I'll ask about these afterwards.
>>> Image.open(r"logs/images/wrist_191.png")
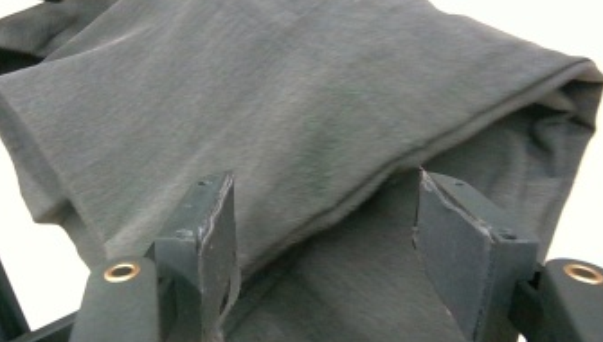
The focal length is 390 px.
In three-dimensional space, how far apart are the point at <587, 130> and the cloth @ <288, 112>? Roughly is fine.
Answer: 14 cm
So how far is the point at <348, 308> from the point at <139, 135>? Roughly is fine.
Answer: 12 cm
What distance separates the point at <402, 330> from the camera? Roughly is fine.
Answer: 14 cm
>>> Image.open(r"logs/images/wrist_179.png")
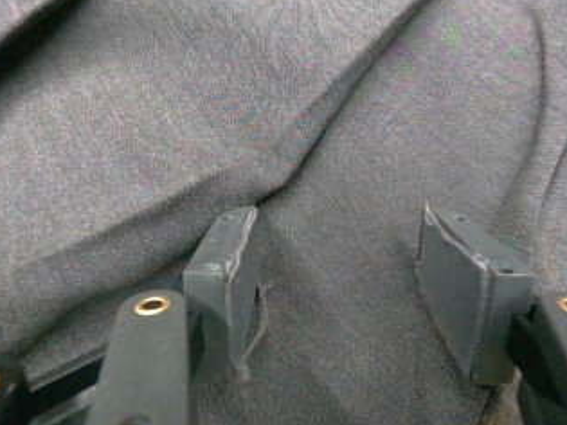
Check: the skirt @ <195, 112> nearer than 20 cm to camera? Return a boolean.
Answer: true
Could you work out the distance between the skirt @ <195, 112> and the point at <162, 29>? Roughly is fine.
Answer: 3 cm
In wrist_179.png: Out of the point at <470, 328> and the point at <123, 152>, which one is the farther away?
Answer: the point at <123, 152>
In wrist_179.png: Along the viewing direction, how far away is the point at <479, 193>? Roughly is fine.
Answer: 10 cm
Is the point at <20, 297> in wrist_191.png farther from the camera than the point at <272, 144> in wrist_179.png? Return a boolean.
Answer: true
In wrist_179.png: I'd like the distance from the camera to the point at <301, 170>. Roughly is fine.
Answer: 11 cm
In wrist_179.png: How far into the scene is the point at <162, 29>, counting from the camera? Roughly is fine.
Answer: 12 cm
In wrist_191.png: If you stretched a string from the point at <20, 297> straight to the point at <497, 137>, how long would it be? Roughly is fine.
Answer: 23 cm
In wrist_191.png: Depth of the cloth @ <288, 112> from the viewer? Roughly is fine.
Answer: 16 cm
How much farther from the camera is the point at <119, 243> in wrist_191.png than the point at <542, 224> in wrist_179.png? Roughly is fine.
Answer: 5 cm
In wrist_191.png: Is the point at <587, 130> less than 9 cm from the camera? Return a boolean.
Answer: false
